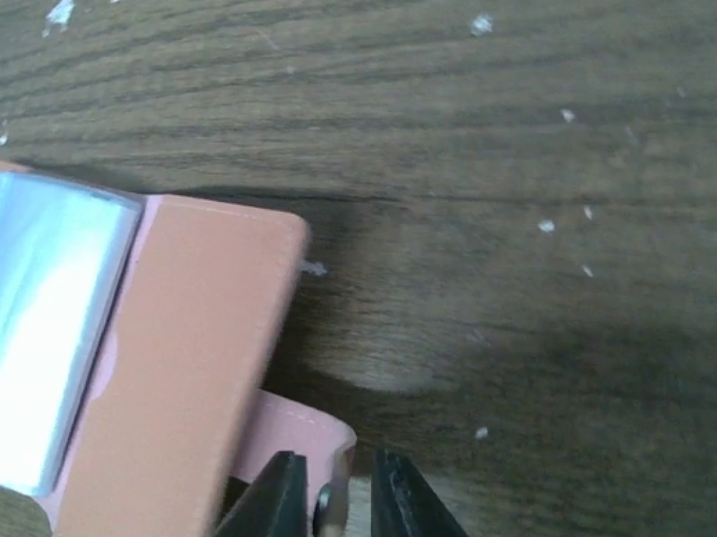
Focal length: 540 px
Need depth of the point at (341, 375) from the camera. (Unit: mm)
138 millimetres
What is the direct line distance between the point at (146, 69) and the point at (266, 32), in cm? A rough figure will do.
5 centimetres
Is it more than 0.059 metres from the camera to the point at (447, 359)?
yep
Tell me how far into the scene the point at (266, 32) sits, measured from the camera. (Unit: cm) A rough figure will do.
17 centimetres
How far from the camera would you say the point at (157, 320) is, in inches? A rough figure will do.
5 inches
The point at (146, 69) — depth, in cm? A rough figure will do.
19 centimetres
